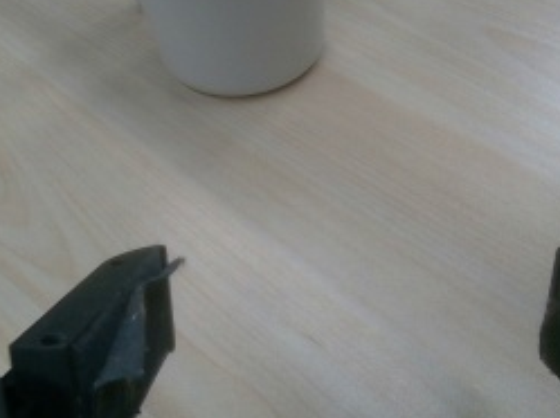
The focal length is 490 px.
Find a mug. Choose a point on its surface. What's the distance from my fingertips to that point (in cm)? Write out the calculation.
Where the fingertips would meet: at (350, 266), depth ≈ 11.2 cm
Mug: at (235, 19), depth ≈ 17.0 cm
Forward = object depth − fingertip depth = 17.0 − 11.2 = 5.8 cm
Right of the fingertips ≈ -3.6 cm
Down from the fingertips ≈ -8.3 cm
Total distance = √(forward² + right² + down²) = √(5.8² + (-3.6)² + (-8.3)²) = 10.7 cm
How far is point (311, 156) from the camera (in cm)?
17.7
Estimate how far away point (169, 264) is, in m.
0.147
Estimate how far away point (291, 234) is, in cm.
15.7
